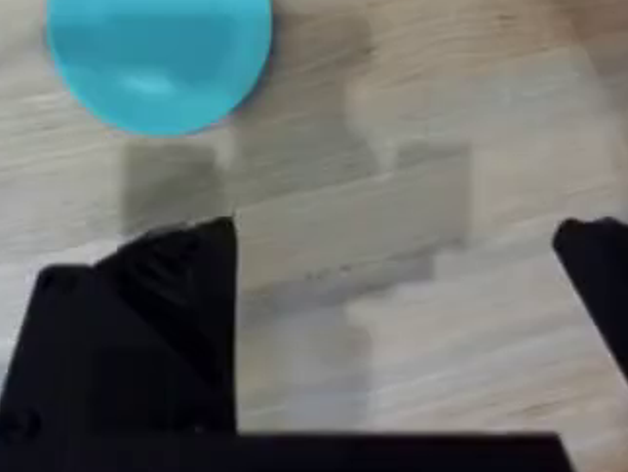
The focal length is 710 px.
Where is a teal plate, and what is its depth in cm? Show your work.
Pixel: (160, 4)
Endpoints: (47, 22), (272, 22)
Size in pixels = 272 - 47 = 225 px
True size ~ 11.6 cm
Depth = focal length * true size / size in pixels = 710 * 11.6 / 225 = 36.6 cm
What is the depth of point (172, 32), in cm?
37.2
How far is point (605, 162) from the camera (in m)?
0.404
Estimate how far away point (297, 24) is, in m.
0.381
